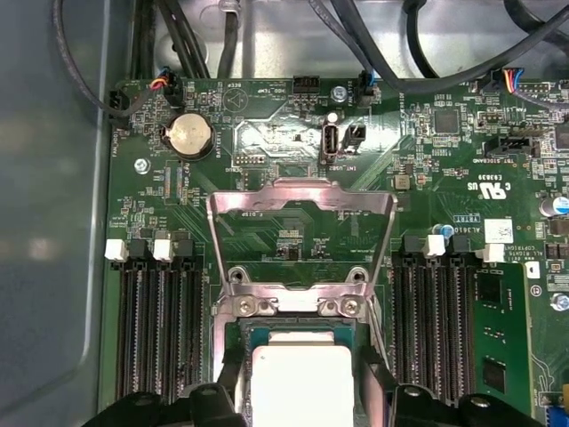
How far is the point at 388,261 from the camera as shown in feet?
0.53

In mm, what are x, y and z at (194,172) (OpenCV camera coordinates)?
(-42, -21, 168)

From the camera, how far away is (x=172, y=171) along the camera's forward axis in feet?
0.55

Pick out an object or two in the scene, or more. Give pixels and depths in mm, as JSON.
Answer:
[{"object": "green motherboard", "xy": [268, 142], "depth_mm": 169}, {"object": "cpu cover", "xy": [302, 192], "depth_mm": 109}]

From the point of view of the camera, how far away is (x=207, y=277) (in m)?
0.16

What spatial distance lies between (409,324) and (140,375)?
0.403 ft

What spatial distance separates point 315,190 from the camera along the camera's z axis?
4.32 inches

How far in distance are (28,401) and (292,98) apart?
16.0 centimetres

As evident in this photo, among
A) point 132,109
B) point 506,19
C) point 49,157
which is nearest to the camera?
point 49,157

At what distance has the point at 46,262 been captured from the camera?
129 millimetres

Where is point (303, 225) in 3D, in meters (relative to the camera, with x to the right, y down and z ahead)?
(0.010, 0.004, 0.165)

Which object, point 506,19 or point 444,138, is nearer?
point 444,138

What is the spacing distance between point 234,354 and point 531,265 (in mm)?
141

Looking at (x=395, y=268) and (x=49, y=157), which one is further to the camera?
(x=395, y=268)

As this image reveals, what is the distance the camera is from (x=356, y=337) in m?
0.16

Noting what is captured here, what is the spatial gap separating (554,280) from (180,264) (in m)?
0.17

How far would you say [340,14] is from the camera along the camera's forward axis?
12.3cm

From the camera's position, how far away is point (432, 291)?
0.16 metres
